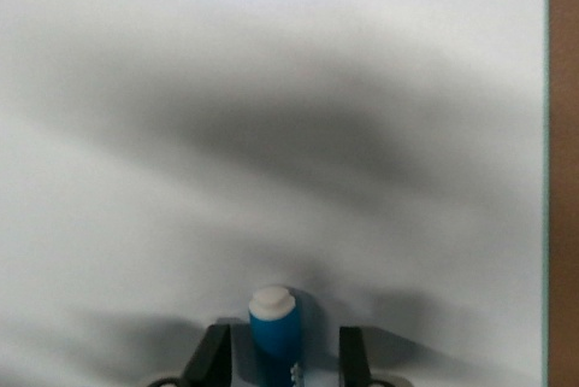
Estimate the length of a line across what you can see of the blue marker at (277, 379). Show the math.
True size ≈ 1.5 cm
Edge pixels: (258, 381), (302, 378)
Size in the image = sqrt((302 - 258)^2 + (381 - 378)^2) = 44 px
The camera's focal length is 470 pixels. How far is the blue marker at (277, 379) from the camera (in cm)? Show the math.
Distance from the camera = focal length * true size / size in the image = 470 * 1.5 / 44 = 16.0 cm
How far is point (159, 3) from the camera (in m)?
0.137
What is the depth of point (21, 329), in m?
0.166
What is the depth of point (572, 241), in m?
0.154
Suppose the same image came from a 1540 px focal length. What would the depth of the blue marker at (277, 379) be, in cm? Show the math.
Distance from the camera = focal length * true size / size in the image = 1540 * 1.5 / 44 = 52.5 cm
